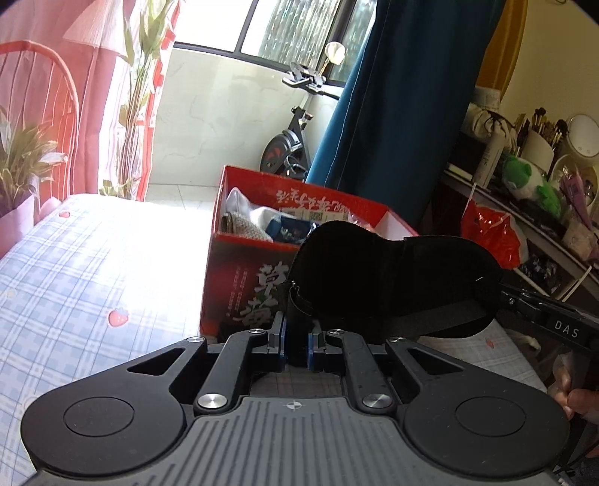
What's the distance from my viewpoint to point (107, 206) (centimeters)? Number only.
44.7

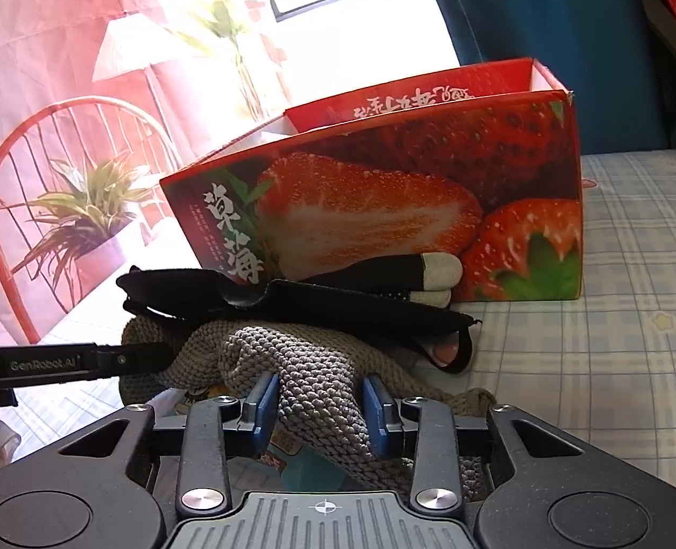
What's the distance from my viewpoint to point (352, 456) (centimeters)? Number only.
11.7

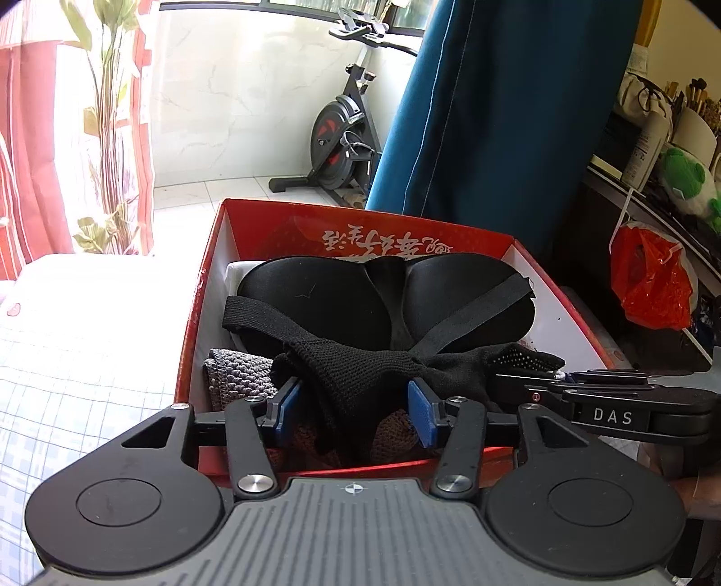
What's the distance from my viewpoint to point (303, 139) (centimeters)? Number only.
182.0

